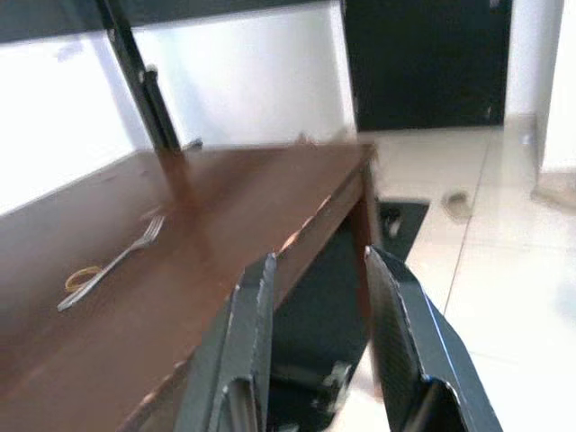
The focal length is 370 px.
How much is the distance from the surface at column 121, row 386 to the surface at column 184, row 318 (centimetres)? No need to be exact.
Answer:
7 centimetres
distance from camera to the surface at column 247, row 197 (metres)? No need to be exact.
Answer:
0.53 metres
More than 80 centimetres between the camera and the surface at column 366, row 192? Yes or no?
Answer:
No
